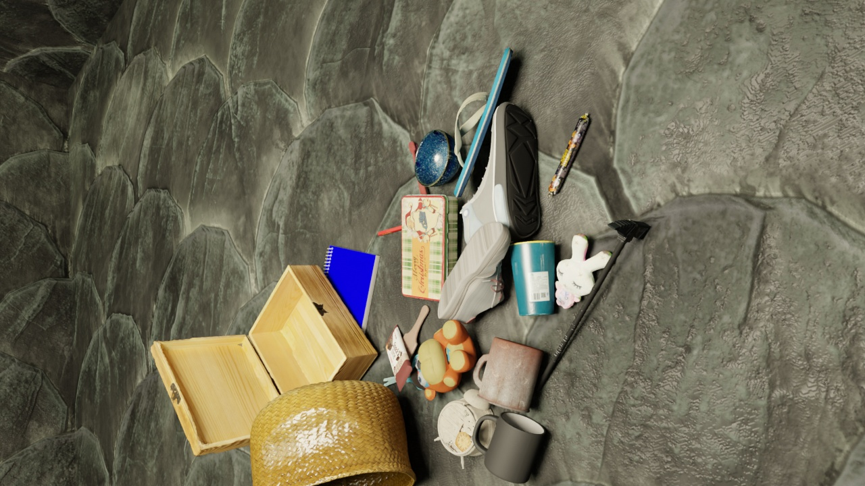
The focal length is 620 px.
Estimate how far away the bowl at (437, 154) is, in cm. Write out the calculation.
Opposite edges: (437, 129), (437, 186)
Actual span ≈ 11.2 cm
Span in pixels = 186 − 129 = 57 px
Depth = focal length × actual span ÷ span in pixels = 620 × 11.2 ÷ 57 = 121.8 cm
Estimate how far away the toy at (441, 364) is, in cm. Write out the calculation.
Opposite edges: (418, 384), (471, 337)
Actual span ≈ 13.0 cm
Span in pixels = √((471 − 418)² + (384 − 337)²) = 71 px
Depth = focal length × actual span ÷ span in pixels = 620 × 13.0 ÷ 71 = 113.5 cm
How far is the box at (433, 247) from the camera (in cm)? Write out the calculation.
Opposite edges: (432, 194), (432, 300)
Actual span ≈ 20.9 cm
Span in pixels = 300 − 194 = 106 px
Depth = focal length × actual span ÷ span in pixels = 620 × 20.9 ÷ 106 = 122.2 cm
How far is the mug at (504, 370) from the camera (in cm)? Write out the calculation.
Opposite edges: (515, 342), (496, 406)
Actual span ≈ 11.2 cm
Span in pixels = √((515 − 496)² + (406 − 342)²) = 67 px
Depth = focal length × actual span ÷ span in pixels = 620 × 11.2 ÷ 67 = 103.6 cm
